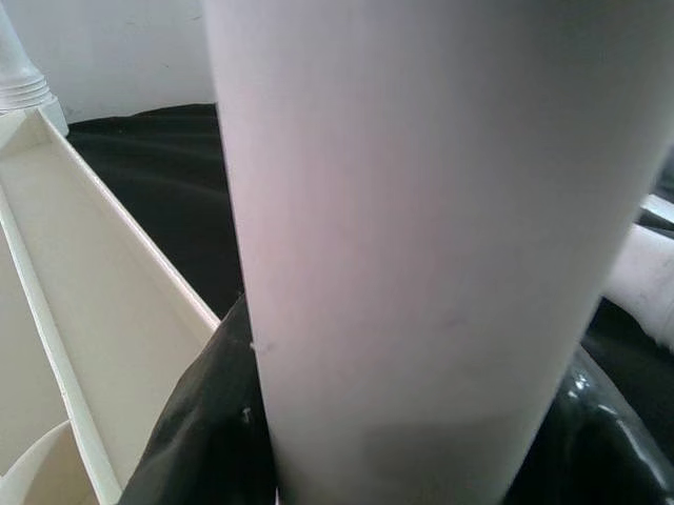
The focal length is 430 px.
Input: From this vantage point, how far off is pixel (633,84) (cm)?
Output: ~4.3 centimetres.
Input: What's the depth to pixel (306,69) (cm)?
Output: ~4.5 centimetres.
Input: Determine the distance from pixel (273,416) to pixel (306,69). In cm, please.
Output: ~4.6 centimetres.
